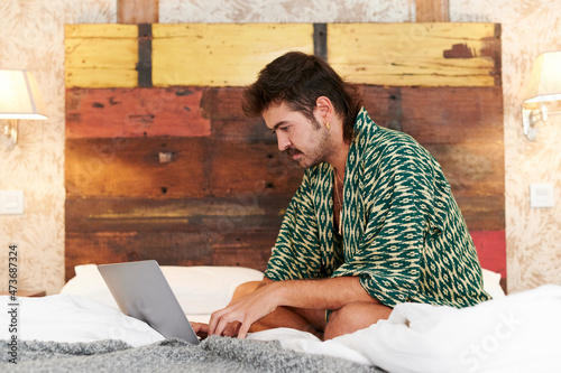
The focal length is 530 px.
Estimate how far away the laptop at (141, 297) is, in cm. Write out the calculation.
Edges: (97, 266), (198, 343)
Real size ~ 26.5 cm
Apparent size = sqrt((198 - 97)**2 + (343 - 266)**2) = 127 px
Depth = focal length * real size / apparent size = 530 * 26.5 / 127 = 110.6 cm
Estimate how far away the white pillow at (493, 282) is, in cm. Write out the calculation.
Edges: (487, 269), (494, 299)
Real size ~ 10.8 cm
Apparent size = sqrt((494 - 487)**2 + (299 - 269)**2) = 31 px
Depth = focal length * real size / apparent size = 530 * 10.8 / 31 = 184.6 cm
